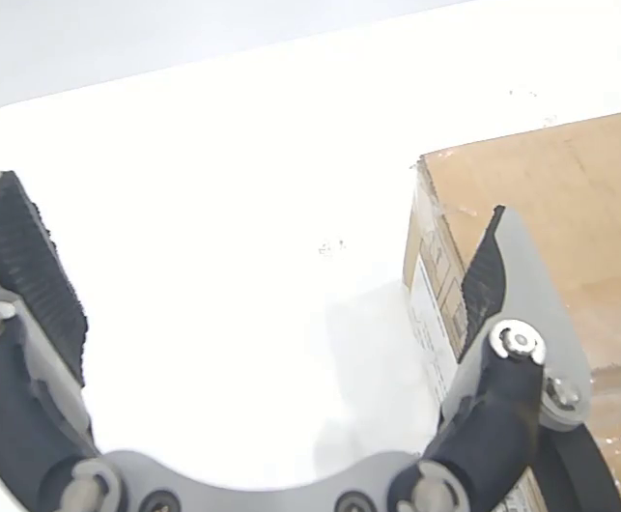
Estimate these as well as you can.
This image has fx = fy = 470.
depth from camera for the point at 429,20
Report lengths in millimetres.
approx. 514 mm

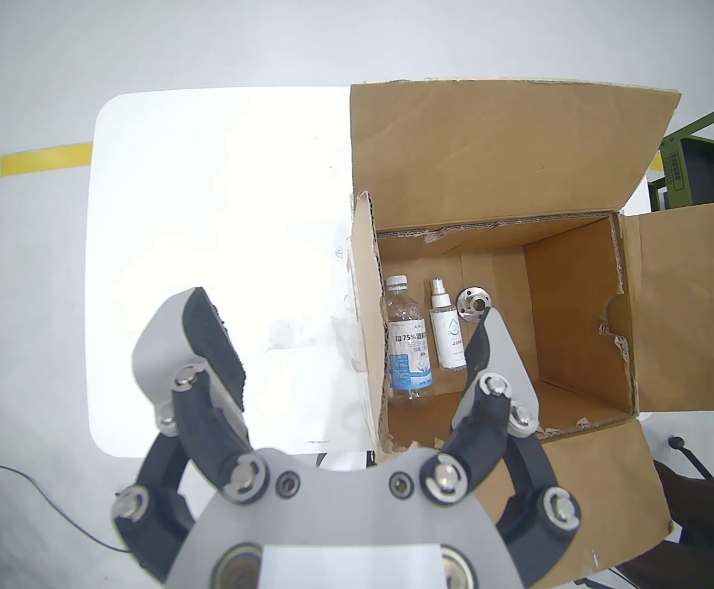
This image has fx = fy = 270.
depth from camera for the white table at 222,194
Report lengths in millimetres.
approx. 415 mm

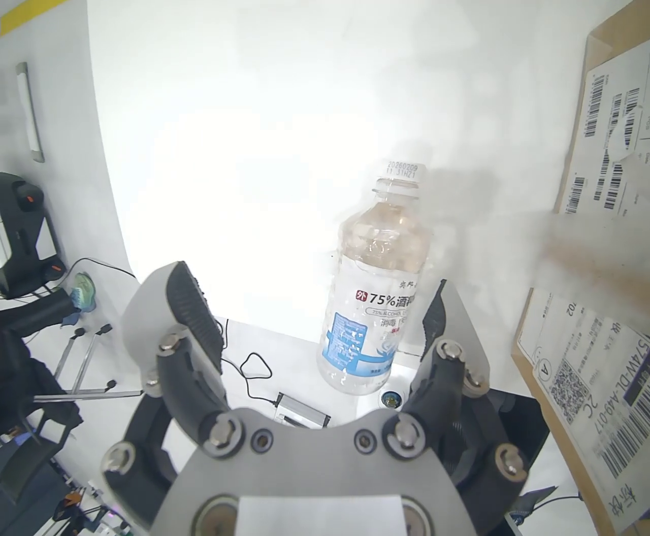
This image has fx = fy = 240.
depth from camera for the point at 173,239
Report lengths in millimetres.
approx. 280 mm

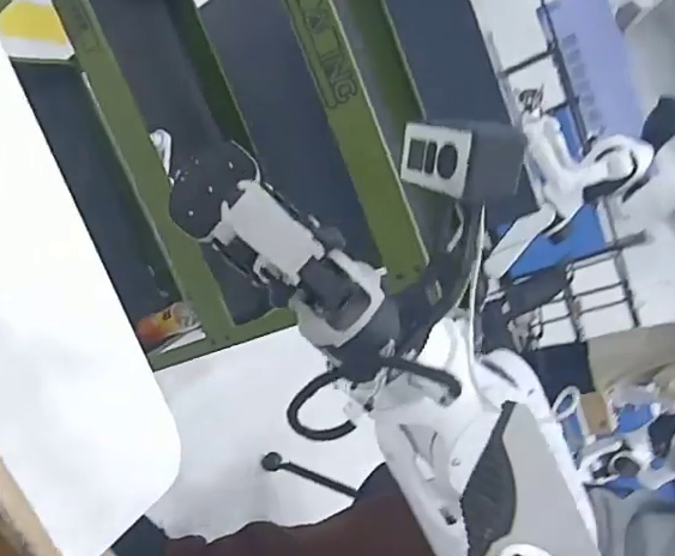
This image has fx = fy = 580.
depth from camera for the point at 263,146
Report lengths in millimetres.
approx. 1347 mm

